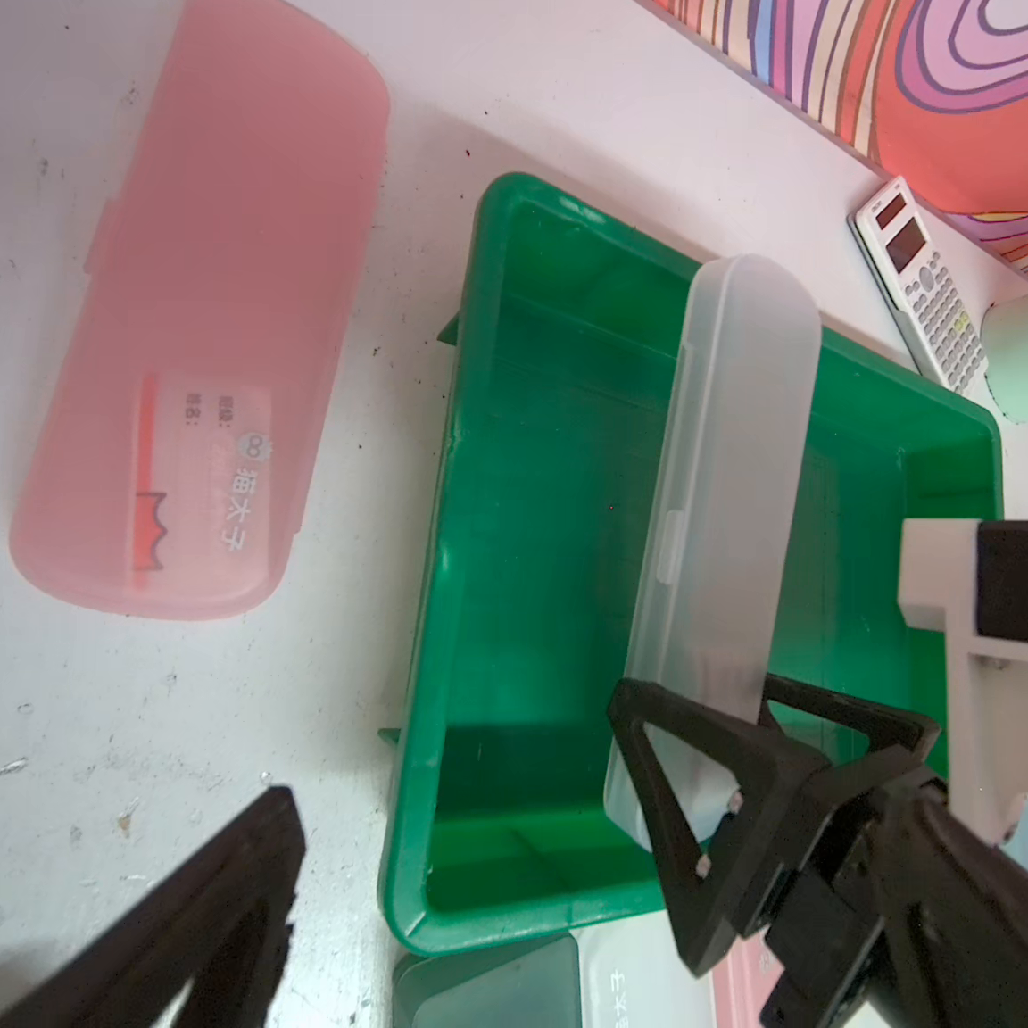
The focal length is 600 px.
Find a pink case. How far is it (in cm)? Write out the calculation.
Pixel: (201, 310)
Edge pixels: (129, 614), (304, 14)
Span in the image = sqrt((304 - 129)^2 + (614 - 14)^2) = 625 px
Real span: about 21.9 cm
Distance from the camera = focal length * real span / span in the image = 600 * 21.9 / 625 = 21.0 cm
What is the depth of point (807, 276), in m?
0.411
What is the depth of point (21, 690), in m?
0.180
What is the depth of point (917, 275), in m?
0.461
